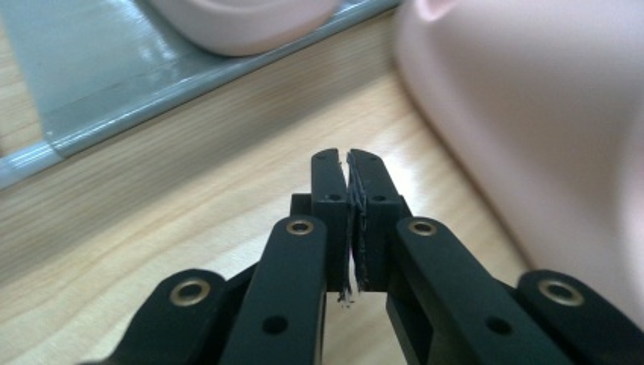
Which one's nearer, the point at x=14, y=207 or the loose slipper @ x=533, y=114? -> The loose slipper @ x=533, y=114.
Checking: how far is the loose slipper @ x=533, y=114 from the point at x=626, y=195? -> 36 mm.
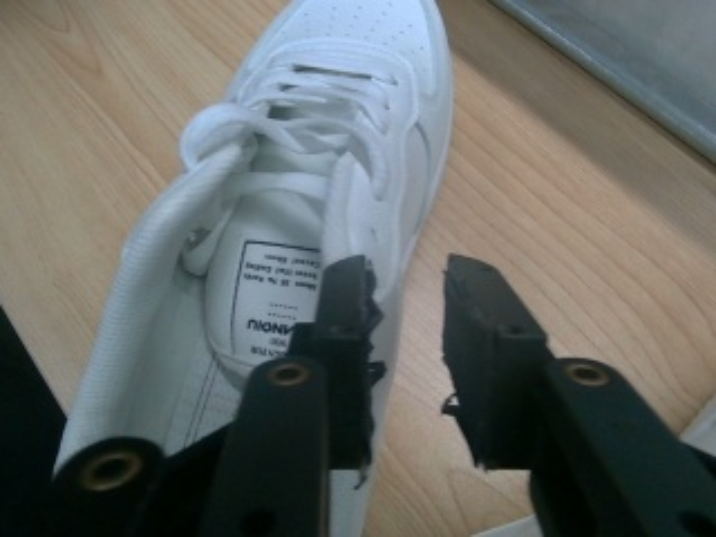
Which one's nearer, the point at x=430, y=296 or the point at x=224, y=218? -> The point at x=224, y=218.
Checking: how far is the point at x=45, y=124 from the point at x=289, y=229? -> 186 mm.
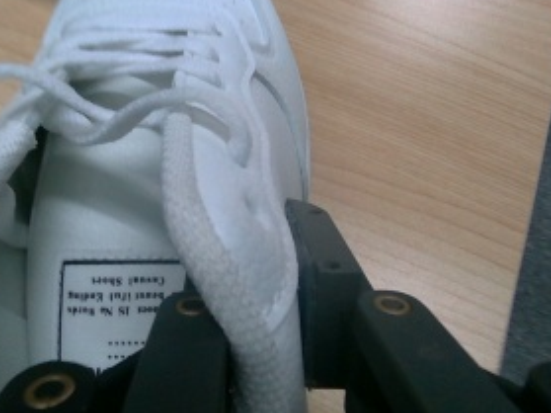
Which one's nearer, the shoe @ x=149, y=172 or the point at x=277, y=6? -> The shoe @ x=149, y=172.
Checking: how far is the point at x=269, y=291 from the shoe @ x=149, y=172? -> 45 mm.
